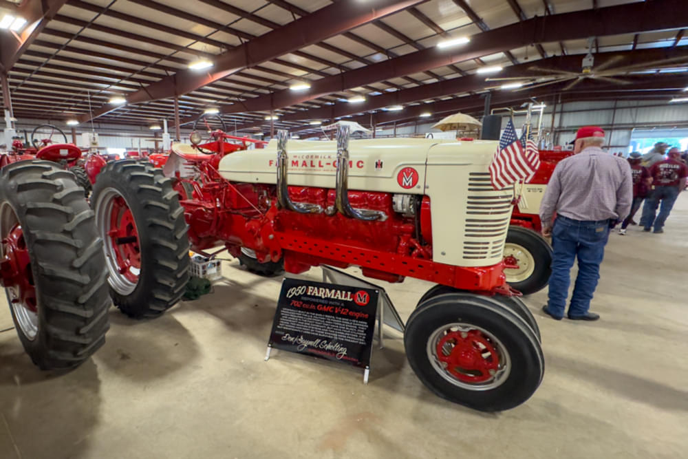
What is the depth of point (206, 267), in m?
3.64
